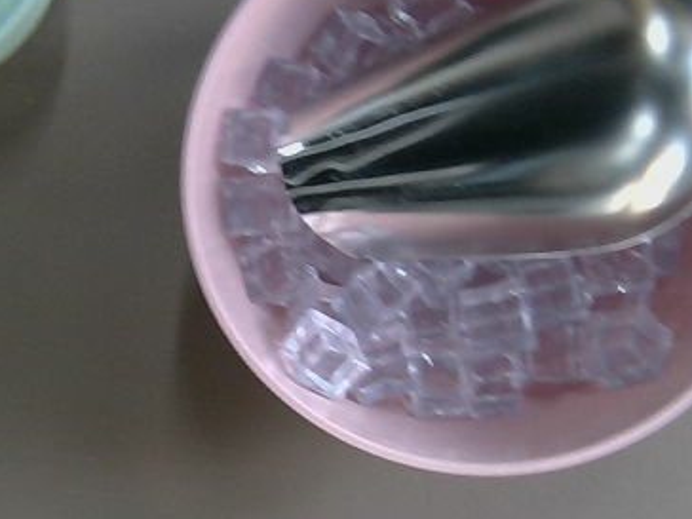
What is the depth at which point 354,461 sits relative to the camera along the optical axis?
1.220 ft

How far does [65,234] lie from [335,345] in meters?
0.147

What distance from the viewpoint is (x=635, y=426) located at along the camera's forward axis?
309mm

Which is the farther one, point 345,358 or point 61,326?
point 61,326

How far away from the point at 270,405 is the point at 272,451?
20mm

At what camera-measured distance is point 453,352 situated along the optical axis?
0.325 metres

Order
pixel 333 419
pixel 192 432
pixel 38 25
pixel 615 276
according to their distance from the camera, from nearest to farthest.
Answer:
pixel 333 419
pixel 615 276
pixel 192 432
pixel 38 25

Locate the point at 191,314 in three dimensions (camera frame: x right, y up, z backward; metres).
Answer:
(-0.068, -0.024, -0.380)

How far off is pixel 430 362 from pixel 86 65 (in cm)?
20.5

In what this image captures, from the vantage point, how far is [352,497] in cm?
36.9

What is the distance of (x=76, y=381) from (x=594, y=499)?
0.226 meters

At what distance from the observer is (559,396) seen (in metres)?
0.323

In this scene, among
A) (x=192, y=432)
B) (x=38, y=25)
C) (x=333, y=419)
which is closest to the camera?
(x=333, y=419)

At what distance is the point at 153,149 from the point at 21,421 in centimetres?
13.3

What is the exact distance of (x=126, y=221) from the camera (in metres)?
0.385

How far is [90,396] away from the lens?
0.372 m

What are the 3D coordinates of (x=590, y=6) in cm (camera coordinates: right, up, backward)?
(7.3, 7.5, -27.9)

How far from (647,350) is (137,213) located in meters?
0.215

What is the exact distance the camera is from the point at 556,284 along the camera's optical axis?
1.025 feet

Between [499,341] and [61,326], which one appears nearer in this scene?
[499,341]

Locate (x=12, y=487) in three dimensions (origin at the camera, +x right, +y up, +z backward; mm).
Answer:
(-145, -99, -365)

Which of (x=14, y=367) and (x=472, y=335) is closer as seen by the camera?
(x=472, y=335)

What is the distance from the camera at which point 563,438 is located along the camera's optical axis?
317mm
